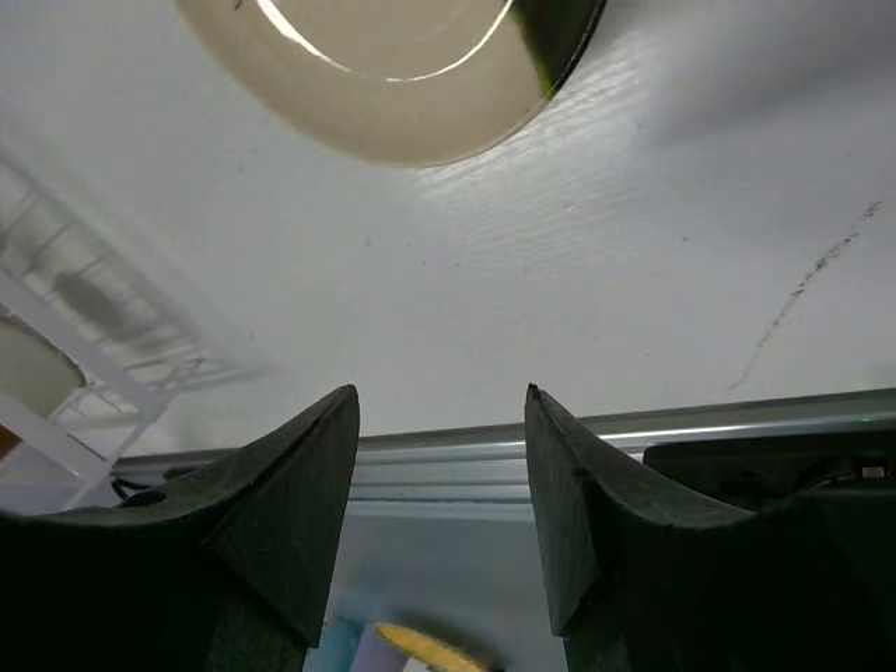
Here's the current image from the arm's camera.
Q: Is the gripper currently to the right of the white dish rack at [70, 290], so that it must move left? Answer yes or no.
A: Yes.
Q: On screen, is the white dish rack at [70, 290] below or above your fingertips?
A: Above.
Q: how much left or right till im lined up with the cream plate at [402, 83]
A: Left by 1.5 centimetres.
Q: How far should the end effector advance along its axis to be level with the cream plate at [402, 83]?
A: ~10.4 centimetres.
